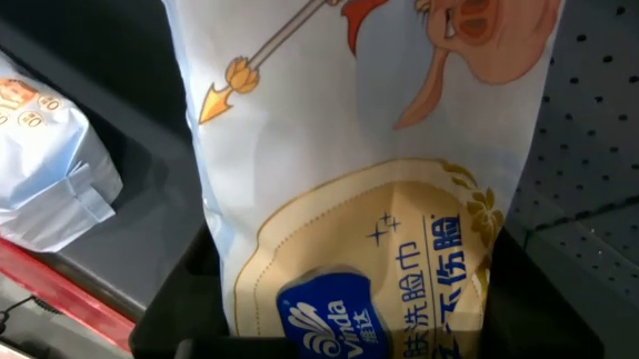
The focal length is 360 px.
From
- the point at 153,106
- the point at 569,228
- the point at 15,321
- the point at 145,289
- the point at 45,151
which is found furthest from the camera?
the point at 15,321

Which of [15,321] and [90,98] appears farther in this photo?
[15,321]

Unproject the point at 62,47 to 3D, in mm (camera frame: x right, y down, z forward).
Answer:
(-228, -118, 315)

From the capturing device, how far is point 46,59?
1.009 ft

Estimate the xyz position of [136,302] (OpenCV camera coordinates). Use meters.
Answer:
(-0.137, 0.092, 0.268)

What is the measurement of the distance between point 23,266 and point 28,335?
0.912m

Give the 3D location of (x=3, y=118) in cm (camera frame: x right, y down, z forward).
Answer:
(-16.1, -3.1, 18.1)

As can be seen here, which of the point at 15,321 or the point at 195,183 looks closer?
the point at 195,183

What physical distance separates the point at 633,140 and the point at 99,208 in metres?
0.444

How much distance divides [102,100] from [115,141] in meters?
0.041

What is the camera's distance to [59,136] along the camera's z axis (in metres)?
0.191

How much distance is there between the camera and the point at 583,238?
41.4 cm

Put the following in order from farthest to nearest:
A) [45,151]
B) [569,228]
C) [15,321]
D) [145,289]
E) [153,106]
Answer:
[15,321], [569,228], [153,106], [145,289], [45,151]

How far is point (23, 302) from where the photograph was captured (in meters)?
0.942

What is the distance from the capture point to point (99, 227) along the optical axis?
0.277 meters

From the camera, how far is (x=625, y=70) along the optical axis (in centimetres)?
28.6

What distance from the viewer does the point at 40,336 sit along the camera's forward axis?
0.927 m

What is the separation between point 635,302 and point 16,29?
2.345ft

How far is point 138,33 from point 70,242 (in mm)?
203

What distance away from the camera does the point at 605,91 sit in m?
0.302

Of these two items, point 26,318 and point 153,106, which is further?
point 26,318

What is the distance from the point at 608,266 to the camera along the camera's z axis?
42.4 centimetres

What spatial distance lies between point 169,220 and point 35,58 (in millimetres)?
183
